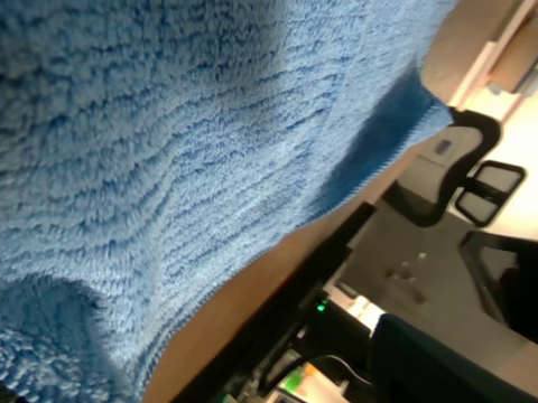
Q1. Could you work out how far sideways the hand needs to shift to line up with the cloth seen at (107, 140) in inches?
A1. left 0.8

Q2. How far is the cloth seen at (107, 140) displaced vertically from the end effector's aim, in the end effector frame in inches?
A2. up 2.1

